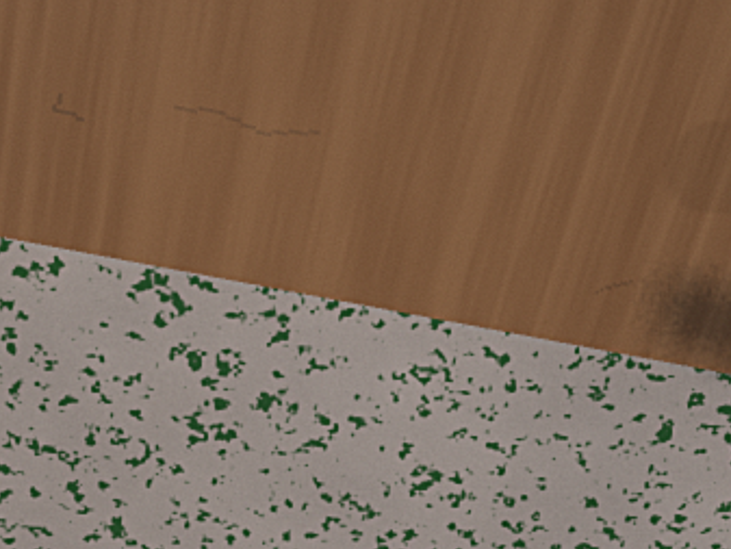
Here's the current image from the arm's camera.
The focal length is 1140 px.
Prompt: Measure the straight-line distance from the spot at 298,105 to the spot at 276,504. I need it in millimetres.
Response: approx 91 millimetres

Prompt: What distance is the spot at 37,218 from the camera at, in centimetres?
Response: Maybe 22.2 centimetres.

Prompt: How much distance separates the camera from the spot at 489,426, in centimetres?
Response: The spot at 489,426 sits about 24.6 centimetres away.

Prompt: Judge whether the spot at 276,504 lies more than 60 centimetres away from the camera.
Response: No

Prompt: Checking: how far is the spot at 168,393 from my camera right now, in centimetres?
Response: Looks like 23.9 centimetres.

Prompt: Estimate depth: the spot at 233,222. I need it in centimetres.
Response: About 22.4 centimetres from the camera.

